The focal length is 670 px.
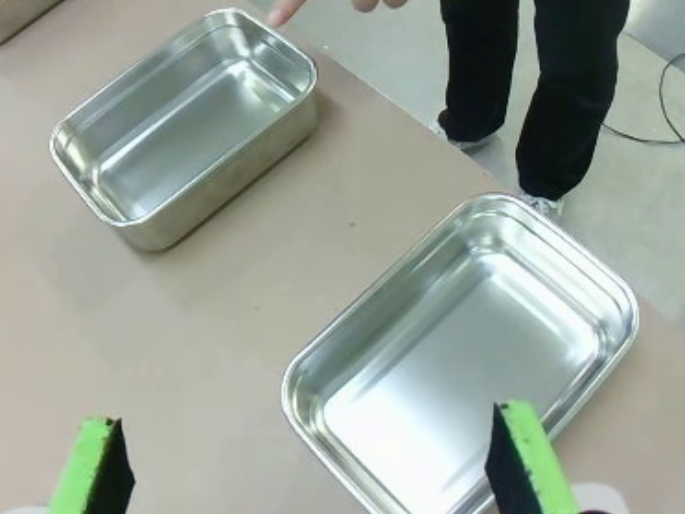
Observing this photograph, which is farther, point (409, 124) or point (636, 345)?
point (409, 124)

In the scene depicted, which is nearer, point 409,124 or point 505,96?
point 409,124

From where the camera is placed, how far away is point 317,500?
37.1cm

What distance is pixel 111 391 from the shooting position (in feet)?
1.362

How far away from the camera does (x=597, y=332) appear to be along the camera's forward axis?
0.389m

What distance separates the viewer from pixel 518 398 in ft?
1.263

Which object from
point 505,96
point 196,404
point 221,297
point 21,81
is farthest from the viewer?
point 505,96

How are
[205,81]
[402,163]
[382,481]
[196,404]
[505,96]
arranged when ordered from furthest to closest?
[505,96] → [205,81] → [402,163] → [196,404] → [382,481]

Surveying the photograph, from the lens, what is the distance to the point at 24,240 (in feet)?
1.579

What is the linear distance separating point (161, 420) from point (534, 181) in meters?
1.114

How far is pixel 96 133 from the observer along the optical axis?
19.04 inches

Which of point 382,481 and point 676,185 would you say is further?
point 676,185

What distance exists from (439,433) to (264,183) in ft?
0.711

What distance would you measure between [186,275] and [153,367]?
6.9 centimetres

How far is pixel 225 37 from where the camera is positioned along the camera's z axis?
506mm

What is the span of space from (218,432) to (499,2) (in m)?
0.984

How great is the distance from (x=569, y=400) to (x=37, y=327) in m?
0.362

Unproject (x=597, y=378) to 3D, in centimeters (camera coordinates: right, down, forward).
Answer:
(14.0, 6.6, 34.1)

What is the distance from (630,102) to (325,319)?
4.733 feet

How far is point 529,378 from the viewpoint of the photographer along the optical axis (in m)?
0.390

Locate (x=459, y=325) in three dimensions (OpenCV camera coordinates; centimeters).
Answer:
(7.3, 4.2, 41.0)

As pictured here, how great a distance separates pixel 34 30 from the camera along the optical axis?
60.3 centimetres

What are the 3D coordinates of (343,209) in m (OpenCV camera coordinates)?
(0.001, -0.033, 0.460)
